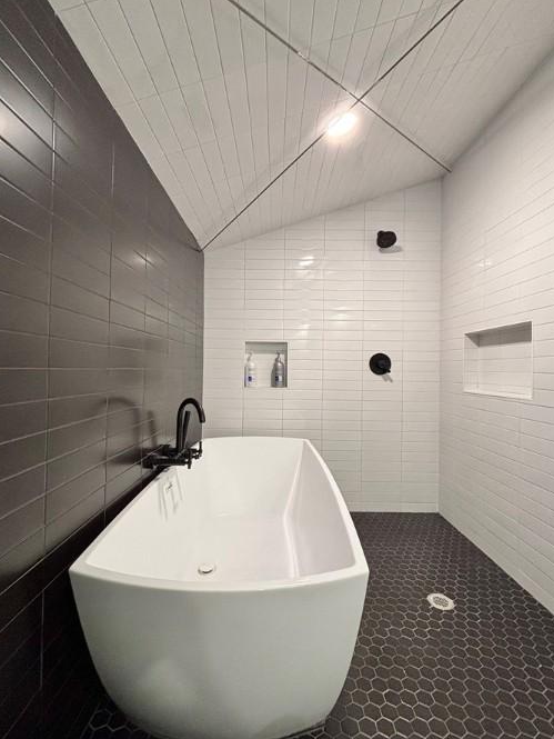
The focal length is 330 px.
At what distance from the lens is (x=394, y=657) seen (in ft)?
4.55

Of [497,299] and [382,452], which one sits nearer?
[497,299]

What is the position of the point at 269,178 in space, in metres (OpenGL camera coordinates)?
(-0.05, 1.21, -2.10)

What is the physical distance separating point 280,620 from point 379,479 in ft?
7.60

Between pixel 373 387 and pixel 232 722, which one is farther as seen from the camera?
pixel 373 387

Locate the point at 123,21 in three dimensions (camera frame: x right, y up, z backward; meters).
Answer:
(-0.45, 1.02, -0.97)

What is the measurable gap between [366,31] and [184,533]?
239 centimetres

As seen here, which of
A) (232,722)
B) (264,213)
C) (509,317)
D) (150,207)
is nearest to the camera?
(232,722)

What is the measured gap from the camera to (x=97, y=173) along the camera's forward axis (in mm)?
1127

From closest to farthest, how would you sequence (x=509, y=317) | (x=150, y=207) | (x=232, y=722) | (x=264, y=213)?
(x=232, y=722) < (x=150, y=207) < (x=509, y=317) < (x=264, y=213)

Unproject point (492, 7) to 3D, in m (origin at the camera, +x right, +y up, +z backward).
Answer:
(0.90, 1.51, -1.39)

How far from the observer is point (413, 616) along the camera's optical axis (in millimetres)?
1617

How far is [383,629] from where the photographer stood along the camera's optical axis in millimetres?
1540

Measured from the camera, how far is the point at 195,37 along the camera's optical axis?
109 cm

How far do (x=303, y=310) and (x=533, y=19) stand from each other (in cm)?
202

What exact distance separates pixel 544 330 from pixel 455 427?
1.11 meters

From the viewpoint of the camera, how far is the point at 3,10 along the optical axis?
71 centimetres

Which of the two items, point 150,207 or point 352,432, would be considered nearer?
point 150,207

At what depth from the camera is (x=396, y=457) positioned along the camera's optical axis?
291 centimetres

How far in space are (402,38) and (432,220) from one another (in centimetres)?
174

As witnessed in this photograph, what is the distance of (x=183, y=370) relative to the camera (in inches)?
93.7

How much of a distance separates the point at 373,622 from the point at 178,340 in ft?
6.16

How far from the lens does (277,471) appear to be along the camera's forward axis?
253 cm
